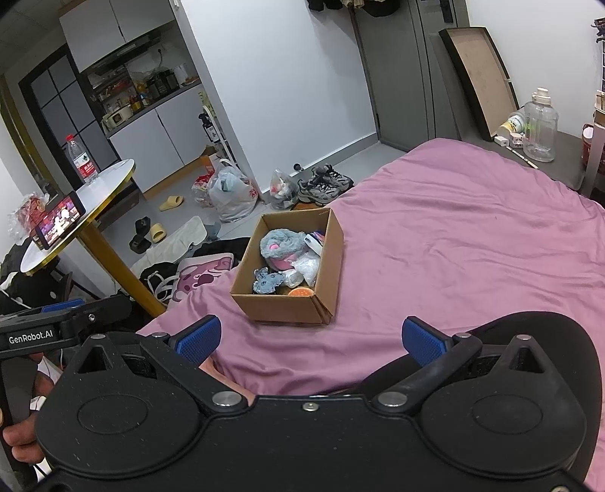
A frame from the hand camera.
farther-by the point at column 409, row 129 vs the point at column 343, row 324: 105.5 centimetres
line length the point at column 518, row 397 to the point at column 343, row 324: 40.8 centimetres
the point at column 366, row 89 depth estimate: 153.9 centimetres
which farther the point at column 183, row 291 or the point at column 498, row 185: the point at column 183, row 291
depth order the point at column 239, row 344 vs the point at column 518, row 397 - farther: the point at column 239, row 344
